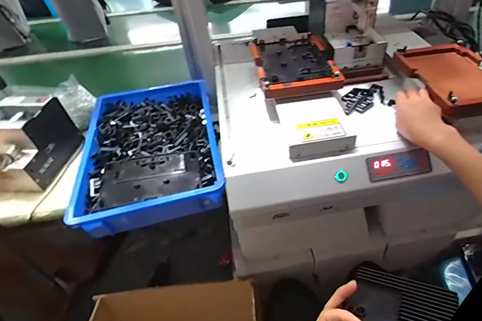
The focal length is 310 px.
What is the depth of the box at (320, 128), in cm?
56.9
